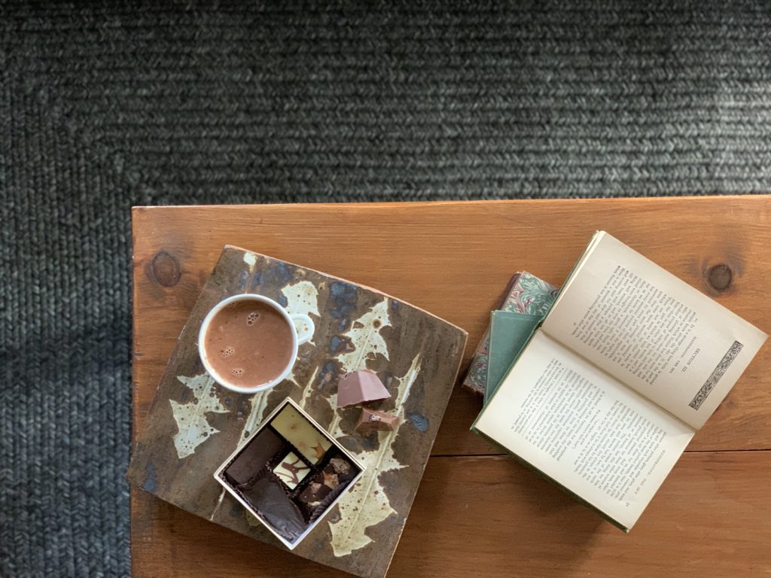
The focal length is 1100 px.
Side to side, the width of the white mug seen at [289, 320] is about 4.1 in.
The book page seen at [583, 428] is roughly 4.2 in across.
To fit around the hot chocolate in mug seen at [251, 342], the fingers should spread 4.1 in.
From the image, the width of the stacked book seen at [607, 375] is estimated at 8.9 in.
